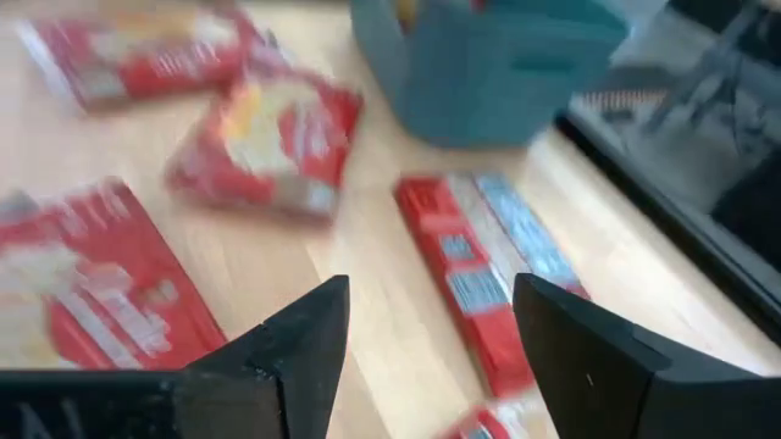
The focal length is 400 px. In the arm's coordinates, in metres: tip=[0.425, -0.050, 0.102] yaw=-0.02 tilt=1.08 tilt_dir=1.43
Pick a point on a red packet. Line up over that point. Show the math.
Red packet: pixel (483, 242)
Going straight down, the gripper lands at: (365, 403)
Gap right in the image ≈ 0.074 m
Gap up in the image ≈ 0.103 m
Image right, in the arm's axes = (cos(yaw), sin(yaw)) = (cos(-0.02), sin(-0.02)) = (1.000, -0.020)
Image up, in the arm's axes = (-sin(yaw), cos(yaw)) = (0.020, 1.000)
Move = gap right × image right + gap up × image up = 0.074 × (1.000, -0.020) + 0.103 × (0.020, 1.000) = (0.076, 0.102) m
Goal = tip + move = (0.425, -0.050) + (0.076, 0.102) = (0.501, 0.052) m
Length of the move = √(0.076² + 0.102²) = 0.127 m
Lined up before the move (within 0.02 m)? 0.127 ≥ 0.02, so no
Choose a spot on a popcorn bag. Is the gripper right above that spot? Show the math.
Popcorn bag: pixel (261, 157)
Going straight down, the gripper lands at: (365, 403)
Gap right in the image ≈ -0.078 m
Gap up in the image ≈ 0.141 m
Image right, in the arm's axes = (cos(yaw), sin(yaw)) = (cos(-0.02), sin(-0.02)) = (1.000, -0.020)
Image up, in the arm's axes = (-sin(yaw), cos(yaw)) = (0.020, 1.000)
Move = gap right × image right + gap up × image up = -0.078 × (1.000, -0.020) + 0.141 × (0.020, 1.000) = (-0.075, 0.143) m
Goal = tip + move = (0.425, -0.050) + (-0.075, 0.143) = (0.350, 0.093) m
Length of the move = √((-0.075)² + 0.143²) = 0.161 m
Lined up (within 0.02 m)? 0.161 ≥ 0.02, so no
